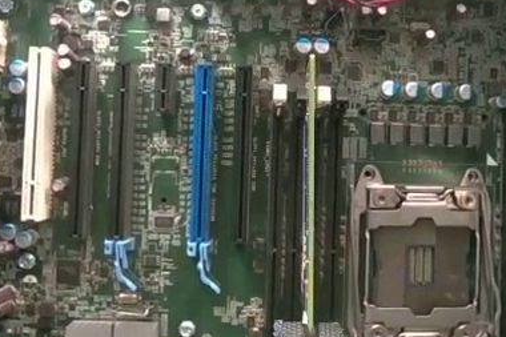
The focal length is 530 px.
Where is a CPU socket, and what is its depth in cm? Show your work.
Location: (418, 263)
Edge pixels: (348, 263), (480, 265)
Size in pixels = sqrt((480 - 348)^2 + (265 - 263)^2) = 132 px
Actual size: about 7.1 cm
Depth = focal length * actual size / size in pixels = 530 * 7.1 / 132 = 28.5 cm
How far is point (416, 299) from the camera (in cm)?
27.6
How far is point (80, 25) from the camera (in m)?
0.28
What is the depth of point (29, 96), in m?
0.26
